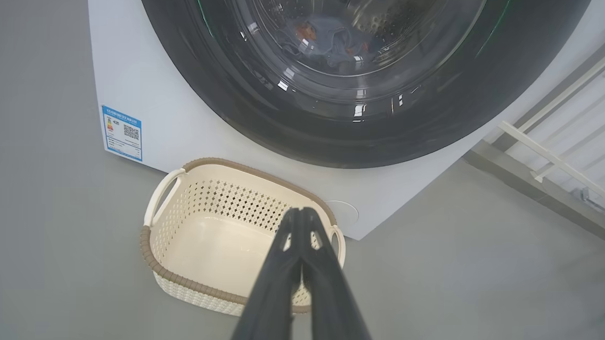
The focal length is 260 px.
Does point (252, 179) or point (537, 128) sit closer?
point (252, 179)

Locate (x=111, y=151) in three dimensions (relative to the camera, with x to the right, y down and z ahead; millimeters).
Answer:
(-363, -34, 500)

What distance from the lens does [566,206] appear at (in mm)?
1259

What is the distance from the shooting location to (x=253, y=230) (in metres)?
0.545

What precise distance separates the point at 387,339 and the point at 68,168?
66.9cm

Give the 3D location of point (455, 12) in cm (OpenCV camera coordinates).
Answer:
(17.0, -17.6, 28.3)

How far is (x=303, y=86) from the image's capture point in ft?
1.229

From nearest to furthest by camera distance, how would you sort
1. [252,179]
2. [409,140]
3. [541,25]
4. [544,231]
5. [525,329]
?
1. [541,25]
2. [409,140]
3. [252,179]
4. [525,329]
5. [544,231]

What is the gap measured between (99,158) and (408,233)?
0.743 m

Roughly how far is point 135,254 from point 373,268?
1.539ft

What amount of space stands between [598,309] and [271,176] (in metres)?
1.291

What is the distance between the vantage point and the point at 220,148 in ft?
1.507

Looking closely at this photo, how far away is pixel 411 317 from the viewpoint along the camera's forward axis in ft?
1.805

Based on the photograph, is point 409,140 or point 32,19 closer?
point 409,140

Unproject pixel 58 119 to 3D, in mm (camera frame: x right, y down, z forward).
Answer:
(-488, -101, 519)

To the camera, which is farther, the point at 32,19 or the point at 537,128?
the point at 537,128

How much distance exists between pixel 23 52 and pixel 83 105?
0.210 m

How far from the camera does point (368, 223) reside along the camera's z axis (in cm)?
56.6

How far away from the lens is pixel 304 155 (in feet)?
1.309

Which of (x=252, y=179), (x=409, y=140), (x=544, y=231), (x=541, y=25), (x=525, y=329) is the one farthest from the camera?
(x=544, y=231)

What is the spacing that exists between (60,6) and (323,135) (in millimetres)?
876

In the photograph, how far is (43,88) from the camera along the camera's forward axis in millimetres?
550

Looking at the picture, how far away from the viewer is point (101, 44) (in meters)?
0.354
